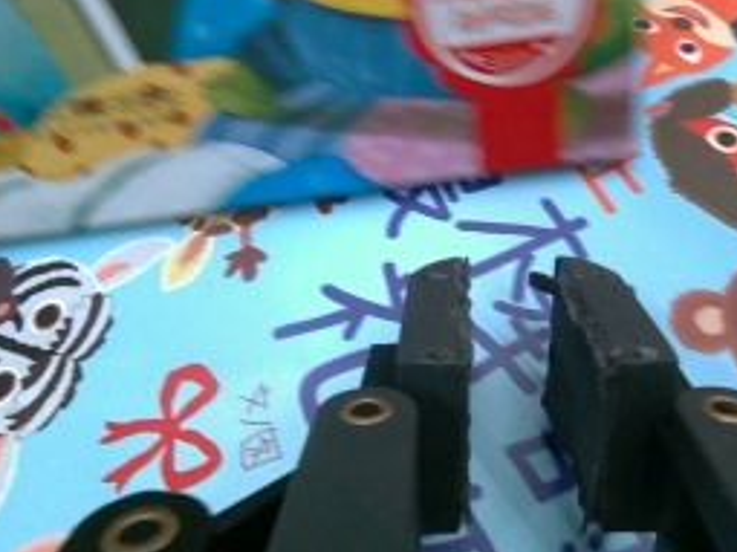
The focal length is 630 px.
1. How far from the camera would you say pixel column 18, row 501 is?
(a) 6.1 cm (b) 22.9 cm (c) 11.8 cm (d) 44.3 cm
(c) 11.8 cm
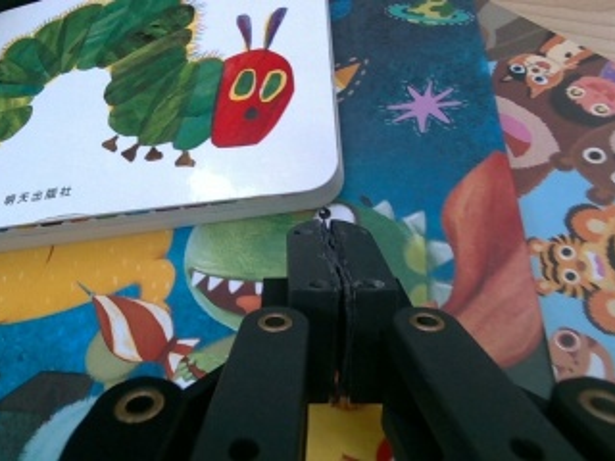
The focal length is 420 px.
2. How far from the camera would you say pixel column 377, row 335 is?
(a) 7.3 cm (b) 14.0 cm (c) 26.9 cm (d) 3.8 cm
(a) 7.3 cm
